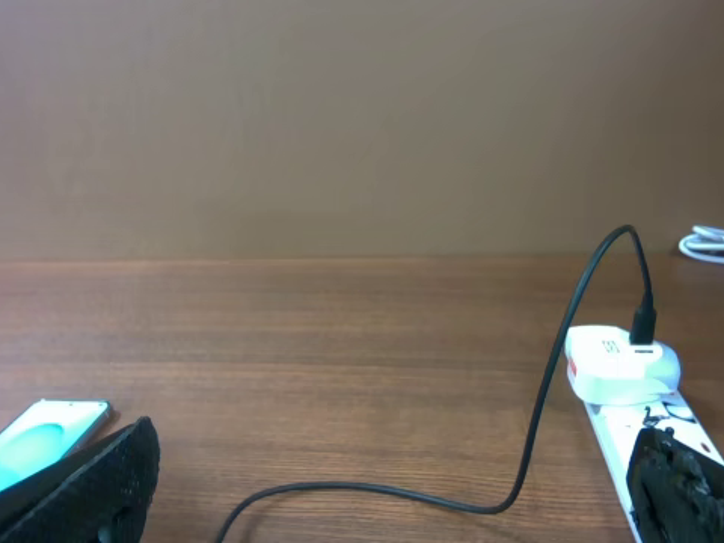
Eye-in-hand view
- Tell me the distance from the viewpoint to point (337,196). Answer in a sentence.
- The photo places point (337,196) at a depth of 620 millimeters.
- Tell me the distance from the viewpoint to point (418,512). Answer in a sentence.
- The photo places point (418,512) at a depth of 293 millimeters.
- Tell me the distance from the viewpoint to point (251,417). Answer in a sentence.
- The photo places point (251,417) at a depth of 382 millimeters.
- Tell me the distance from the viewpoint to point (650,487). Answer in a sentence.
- The photo places point (650,487) at a depth of 84 millimeters.
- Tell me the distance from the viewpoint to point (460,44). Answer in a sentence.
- The photo places point (460,44) at a depth of 521 millimeters.
